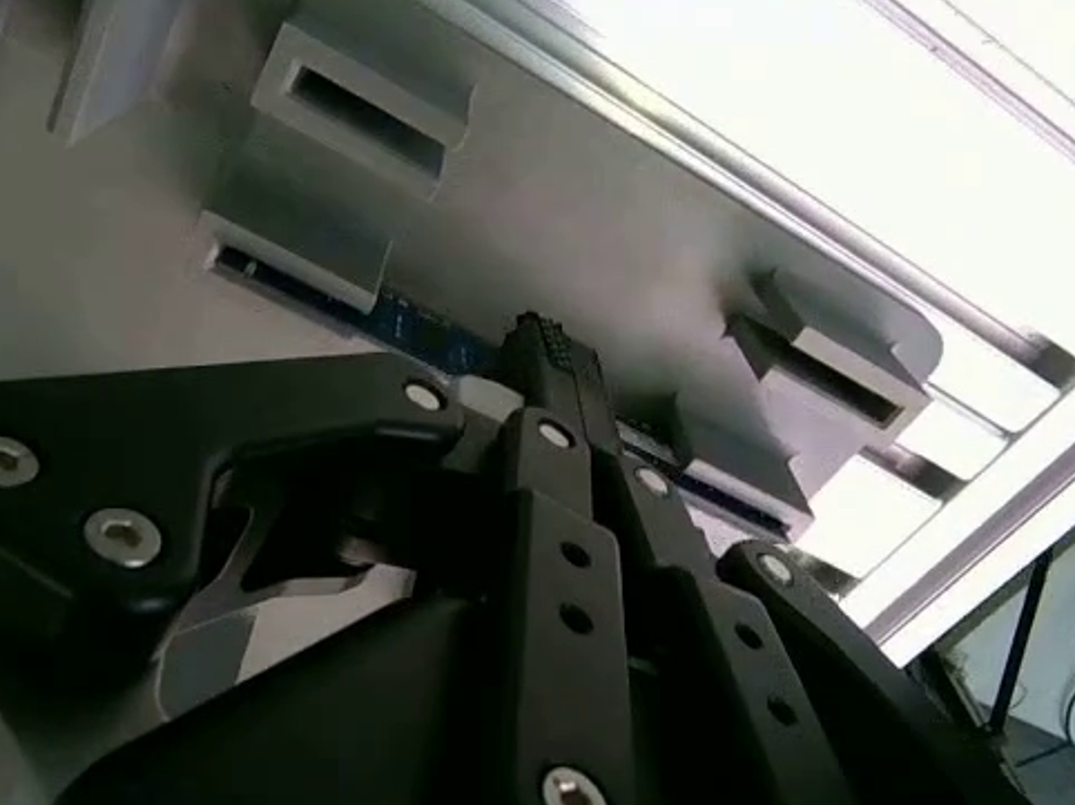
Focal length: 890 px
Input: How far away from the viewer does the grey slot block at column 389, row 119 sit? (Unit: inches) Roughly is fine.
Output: 6in
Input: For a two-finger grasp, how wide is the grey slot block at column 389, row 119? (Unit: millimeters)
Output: 16mm
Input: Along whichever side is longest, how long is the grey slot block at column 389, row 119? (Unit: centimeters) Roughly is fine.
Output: 3cm
